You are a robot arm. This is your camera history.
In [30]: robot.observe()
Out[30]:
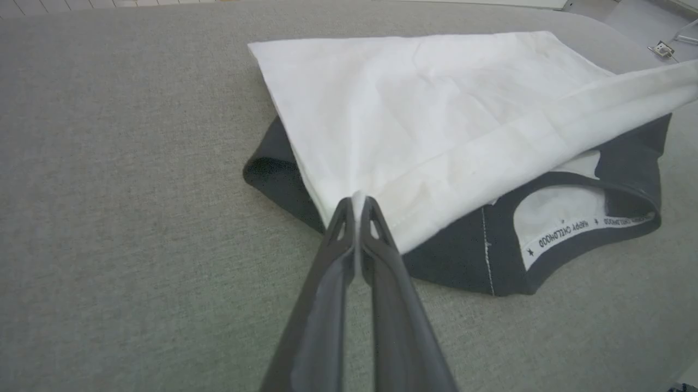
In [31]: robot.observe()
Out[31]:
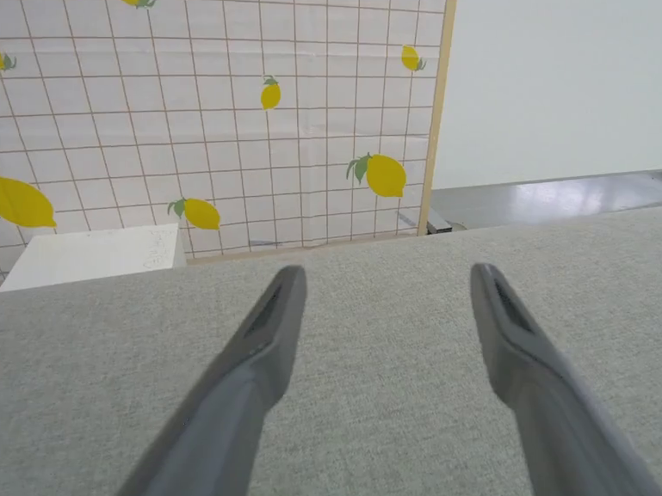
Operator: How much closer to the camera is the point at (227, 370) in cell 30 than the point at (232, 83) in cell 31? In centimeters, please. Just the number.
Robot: 53
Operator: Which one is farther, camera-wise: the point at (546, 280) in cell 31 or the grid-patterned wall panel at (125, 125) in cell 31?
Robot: grid-patterned wall panel at (125, 125) in cell 31
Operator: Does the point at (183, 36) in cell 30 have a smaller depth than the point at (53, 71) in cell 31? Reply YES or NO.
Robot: YES
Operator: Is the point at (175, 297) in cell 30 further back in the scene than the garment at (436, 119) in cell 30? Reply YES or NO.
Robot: NO
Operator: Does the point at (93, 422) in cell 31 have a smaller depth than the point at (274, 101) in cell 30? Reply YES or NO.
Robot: YES
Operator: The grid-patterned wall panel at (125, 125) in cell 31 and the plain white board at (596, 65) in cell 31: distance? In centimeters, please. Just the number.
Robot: 101
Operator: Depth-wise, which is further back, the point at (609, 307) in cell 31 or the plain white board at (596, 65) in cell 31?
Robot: plain white board at (596, 65) in cell 31
